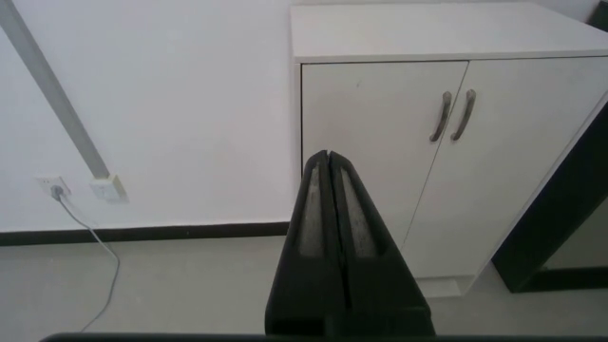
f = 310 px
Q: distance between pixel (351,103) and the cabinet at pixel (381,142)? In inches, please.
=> 3.5 inches
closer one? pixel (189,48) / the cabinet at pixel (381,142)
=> the cabinet at pixel (381,142)
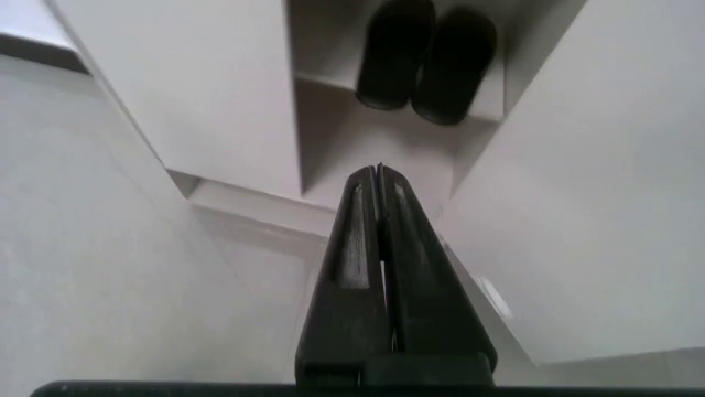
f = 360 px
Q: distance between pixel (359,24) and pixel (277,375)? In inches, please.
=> 21.4 inches
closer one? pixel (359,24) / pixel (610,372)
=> pixel (359,24)
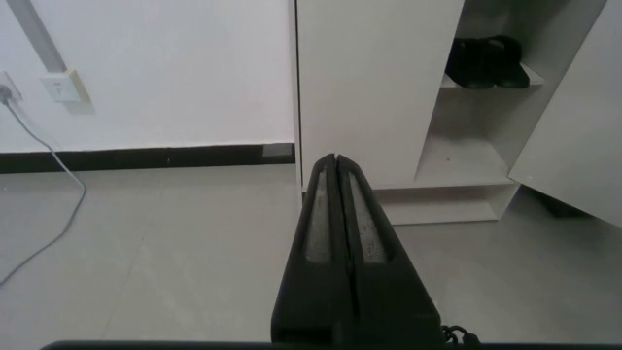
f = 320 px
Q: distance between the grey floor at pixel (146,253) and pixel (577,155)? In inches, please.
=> 32.3 inches
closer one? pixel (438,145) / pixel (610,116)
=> pixel (610,116)
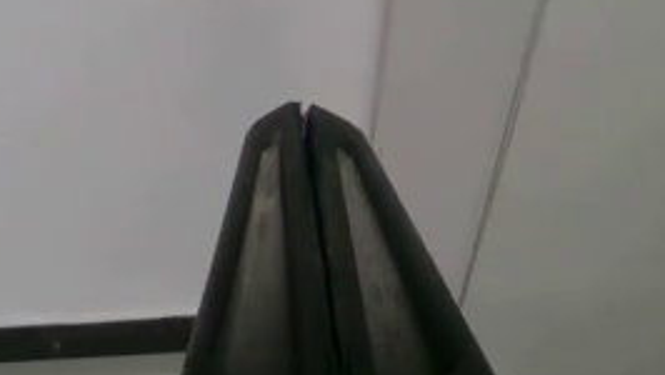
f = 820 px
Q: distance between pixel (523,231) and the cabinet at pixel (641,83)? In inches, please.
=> 4.4 inches
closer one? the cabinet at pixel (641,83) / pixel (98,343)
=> the cabinet at pixel (641,83)
